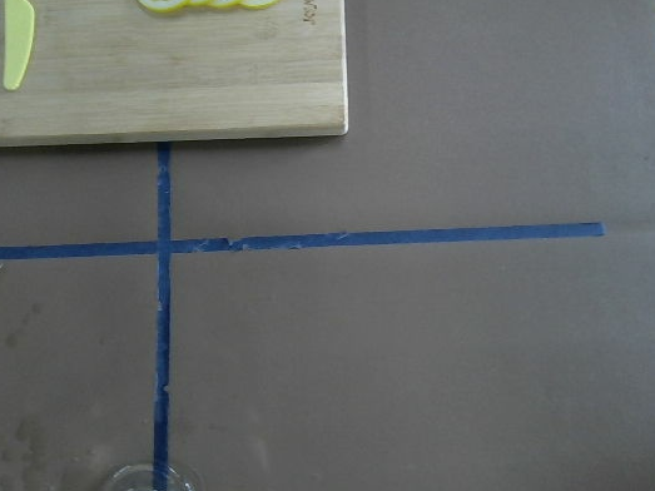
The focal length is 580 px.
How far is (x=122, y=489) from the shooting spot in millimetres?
393

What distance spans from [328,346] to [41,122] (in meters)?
0.275

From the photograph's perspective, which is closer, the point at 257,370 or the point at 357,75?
the point at 257,370

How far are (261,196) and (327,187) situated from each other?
0.051m

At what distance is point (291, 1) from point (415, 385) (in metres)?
0.304

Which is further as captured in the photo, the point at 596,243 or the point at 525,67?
the point at 525,67

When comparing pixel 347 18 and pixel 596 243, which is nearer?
pixel 596 243

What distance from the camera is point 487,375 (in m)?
0.409

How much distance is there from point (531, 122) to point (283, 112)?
0.188 meters

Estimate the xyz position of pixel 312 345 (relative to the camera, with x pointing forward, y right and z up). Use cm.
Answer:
(41.4, -1.1, -7.1)

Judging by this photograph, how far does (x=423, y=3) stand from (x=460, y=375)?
291 mm

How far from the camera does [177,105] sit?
0.435 metres

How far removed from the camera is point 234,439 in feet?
1.316

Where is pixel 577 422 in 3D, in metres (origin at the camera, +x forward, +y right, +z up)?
(0.401, 0.172, -0.122)

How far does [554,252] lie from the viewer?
0.426m

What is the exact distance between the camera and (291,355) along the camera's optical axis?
0.413 metres

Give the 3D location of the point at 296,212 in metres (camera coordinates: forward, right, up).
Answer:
(0.434, -0.024, 0.025)

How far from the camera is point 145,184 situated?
0.441 meters

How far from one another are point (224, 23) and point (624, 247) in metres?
0.342

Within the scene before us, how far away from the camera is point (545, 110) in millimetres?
448

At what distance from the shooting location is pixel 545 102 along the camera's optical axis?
0.449m
